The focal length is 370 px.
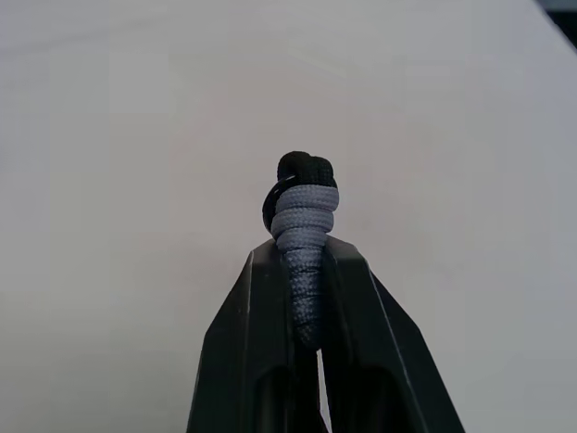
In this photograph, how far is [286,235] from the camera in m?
0.081

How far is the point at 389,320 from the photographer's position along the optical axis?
0.206ft

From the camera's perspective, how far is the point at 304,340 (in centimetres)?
7.1

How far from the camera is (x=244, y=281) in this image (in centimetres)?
7.1

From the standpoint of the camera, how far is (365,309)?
0.063 metres

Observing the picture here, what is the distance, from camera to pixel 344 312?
2.49 inches

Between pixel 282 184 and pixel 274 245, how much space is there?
1.6 centimetres

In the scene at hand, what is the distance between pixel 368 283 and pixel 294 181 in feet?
0.107

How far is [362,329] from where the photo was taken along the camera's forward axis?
0.061 meters

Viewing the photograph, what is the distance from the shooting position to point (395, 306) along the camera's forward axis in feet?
0.216

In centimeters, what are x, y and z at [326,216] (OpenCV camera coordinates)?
(0.9, 0.0, 8.6)

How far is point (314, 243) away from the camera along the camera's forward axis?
80 millimetres

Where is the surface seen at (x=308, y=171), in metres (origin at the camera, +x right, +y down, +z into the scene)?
(0.005, -0.011, 0.088)

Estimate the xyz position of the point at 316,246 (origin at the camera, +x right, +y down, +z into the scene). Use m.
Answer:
(0.006, 0.007, 0.080)
